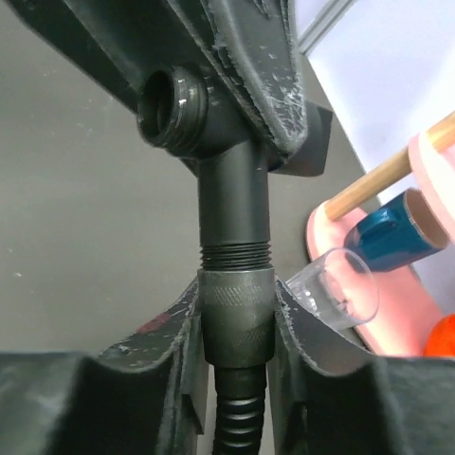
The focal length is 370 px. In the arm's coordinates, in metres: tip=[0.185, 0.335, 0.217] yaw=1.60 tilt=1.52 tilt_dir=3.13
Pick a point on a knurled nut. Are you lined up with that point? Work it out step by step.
Knurled nut: at (236, 313)
Going straight down, the gripper lands at: (87, 383)
Offset right in the image ≈ -0.021 m (as if seen from straight overhead; perspective puts the point's pixel right of the landing spot)
Offset up in the image ≈ -0.028 m (as if seen from straight overhead; perspective puts the point's pixel above the landing spot)
Image right, in the arm's axes = (cos(yaw), sin(yaw)) = (cos(1.60), sin(1.60)) = (-0.029, 1.000)
Image up, in the arm's axes = (-sin(yaw), cos(yaw)) = (-1.000, -0.029)
Move = offset right · image right + offset up · image up = -0.021 · (-0.029, 1.000) + (-0.028) · (-1.000, -0.029) = (0.029, -0.020) m
Goal = tip + move = (0.185, 0.335) + (0.029, -0.020) = (0.214, 0.315) m
Length of the move = √(0.029² + (-0.020)²) = 0.035 m
Lined up (within 0.02 m)? 0.035 ≥ 0.02, so no
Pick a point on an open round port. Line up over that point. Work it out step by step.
Open round port: at (168, 102)
Going straight down, the gripper lands at: (87, 383)
Offset right in the image ≈ -0.058 m (as if seen from straight overhead; perspective puts the point's pixel right of the landing spot)
Offset up in the image ≈ 0.009 m
Image right, in the arm's axes = (cos(yaw), sin(yaw)) = (cos(1.60), sin(1.60)) = (-0.029, 1.000)
Image up, in the arm's axes = (-sin(yaw), cos(yaw)) = (-1.000, -0.029)
Move = offset right · image right + offset up · image up = -0.058 · (-0.029, 1.000) + 0.009 · (-1.000, -0.029) = (-0.007, -0.058) m
Goal = tip + move = (0.185, 0.335) + (-0.007, -0.058) = (0.178, 0.277) m
Length of the move = √((-0.007)² + (-0.058)²) = 0.058 m
Lined up before the move (within 0.02 m)? 0.058 ≥ 0.02, so no
